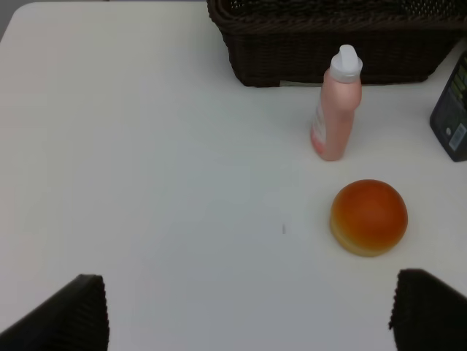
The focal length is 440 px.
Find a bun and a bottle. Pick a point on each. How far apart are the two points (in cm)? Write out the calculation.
Bun: at (368, 217), depth ~ 38.5 cm
Bottle: at (335, 110), depth ~ 42.1 cm
Gap across the image ~ 10.0 cm
Depth gap = 42.1 - 38.5 = 3.6 cm
Total distance = sqrt(gap across the image**2 + depth gap**2) = sqrt(10.0**2 + 3.6**2) = 10.6 cm
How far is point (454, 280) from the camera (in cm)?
40.3
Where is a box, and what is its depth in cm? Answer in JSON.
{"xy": [452, 118], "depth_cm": 46.2}
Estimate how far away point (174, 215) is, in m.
0.440
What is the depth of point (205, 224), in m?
0.434
